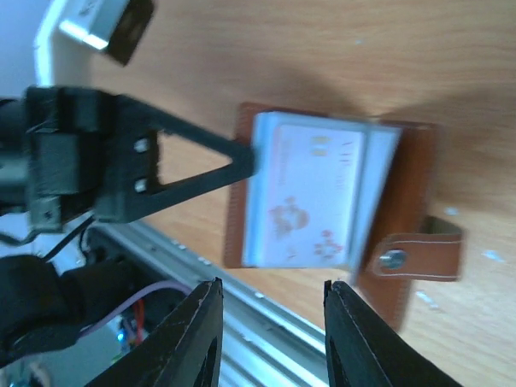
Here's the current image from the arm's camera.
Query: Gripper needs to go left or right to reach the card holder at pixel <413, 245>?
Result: right
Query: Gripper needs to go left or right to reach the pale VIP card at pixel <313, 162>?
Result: right
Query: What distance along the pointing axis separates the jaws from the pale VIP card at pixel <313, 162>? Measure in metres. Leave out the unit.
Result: 0.115
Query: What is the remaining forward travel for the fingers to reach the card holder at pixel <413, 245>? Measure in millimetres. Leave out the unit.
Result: 47
